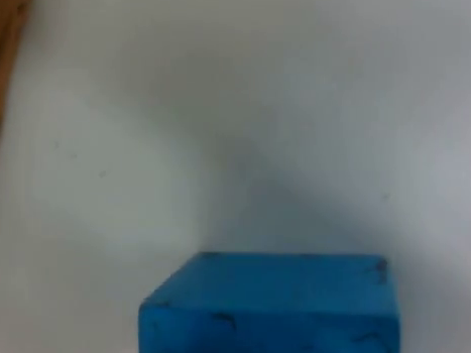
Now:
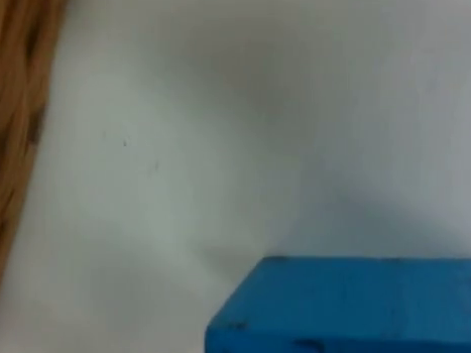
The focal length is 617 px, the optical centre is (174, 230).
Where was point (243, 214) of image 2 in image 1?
[180, 214]
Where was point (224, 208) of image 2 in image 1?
[163, 208]
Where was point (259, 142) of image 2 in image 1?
[195, 150]
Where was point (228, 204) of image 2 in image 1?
[167, 205]
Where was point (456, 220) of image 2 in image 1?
[361, 221]
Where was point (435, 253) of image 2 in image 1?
[343, 249]
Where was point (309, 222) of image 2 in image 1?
[237, 222]
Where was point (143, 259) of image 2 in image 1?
[89, 255]
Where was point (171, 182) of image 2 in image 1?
[116, 184]
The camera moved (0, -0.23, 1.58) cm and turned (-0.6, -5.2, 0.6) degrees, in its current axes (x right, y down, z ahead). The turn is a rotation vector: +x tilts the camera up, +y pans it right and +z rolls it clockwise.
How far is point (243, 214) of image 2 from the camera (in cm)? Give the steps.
Same point in image 1: (180, 214)
Lens distortion: small
Without the rotation = (180, 214) rotated by (0.6, 5.2, -0.6) degrees = (236, 207)
Parallax in x = 236 - 243 = -7 px, too small to triangulate
Depth ≈ 14.5 cm
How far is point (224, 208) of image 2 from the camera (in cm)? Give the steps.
Same point in image 1: (163, 208)
Lens distortion: small
Without the rotation = (163, 208) rotated by (0.6, 5.2, -0.6) degrees = (219, 201)
Parallax in y = 201 - 208 = -7 px, too small to triangulate
Depth ≈ 14.6 cm
